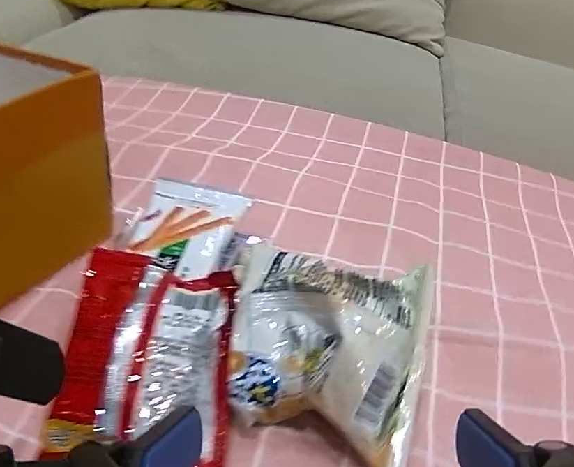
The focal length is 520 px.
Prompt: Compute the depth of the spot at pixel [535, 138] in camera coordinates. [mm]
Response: 575 millimetres

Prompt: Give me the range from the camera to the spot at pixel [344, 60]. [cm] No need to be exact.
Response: 71 centimetres

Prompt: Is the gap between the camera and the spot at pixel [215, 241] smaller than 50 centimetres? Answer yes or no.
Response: yes

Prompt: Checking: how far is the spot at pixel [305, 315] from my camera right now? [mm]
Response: 232 millimetres

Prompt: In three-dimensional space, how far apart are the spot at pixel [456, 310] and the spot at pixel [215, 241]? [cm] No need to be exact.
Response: 15 centimetres

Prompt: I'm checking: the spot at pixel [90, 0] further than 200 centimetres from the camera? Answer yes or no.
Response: no

